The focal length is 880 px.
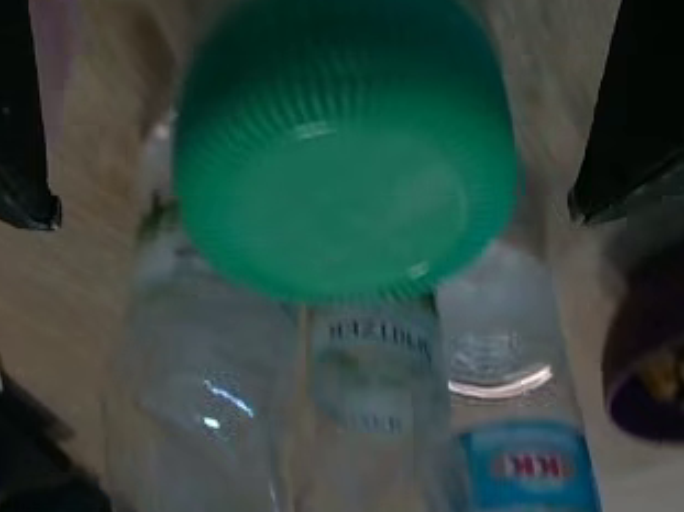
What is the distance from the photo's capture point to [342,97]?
103 mm

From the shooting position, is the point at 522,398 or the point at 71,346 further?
the point at 71,346

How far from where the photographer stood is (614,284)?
1.347 feet

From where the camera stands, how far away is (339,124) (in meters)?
0.10

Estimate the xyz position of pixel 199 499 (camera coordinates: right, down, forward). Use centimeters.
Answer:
(-4.0, 6.8, 23.7)

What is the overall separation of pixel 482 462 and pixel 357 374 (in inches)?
2.32

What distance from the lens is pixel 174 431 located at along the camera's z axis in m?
0.24

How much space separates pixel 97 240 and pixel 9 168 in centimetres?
30.2

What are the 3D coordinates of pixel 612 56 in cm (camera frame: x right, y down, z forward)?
(3.0, -2.2, 10.5)

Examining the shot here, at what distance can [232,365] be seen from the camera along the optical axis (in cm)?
25.8

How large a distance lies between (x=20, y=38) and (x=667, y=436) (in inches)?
14.28

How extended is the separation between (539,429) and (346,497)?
0.09 meters

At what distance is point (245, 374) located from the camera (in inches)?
10.18

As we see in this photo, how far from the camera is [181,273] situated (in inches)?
10.76

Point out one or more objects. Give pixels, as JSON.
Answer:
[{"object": "green cap", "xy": [348, 139]}]

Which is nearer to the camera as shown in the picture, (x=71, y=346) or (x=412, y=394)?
(x=412, y=394)

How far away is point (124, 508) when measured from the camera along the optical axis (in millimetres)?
241

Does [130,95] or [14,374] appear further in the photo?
[14,374]
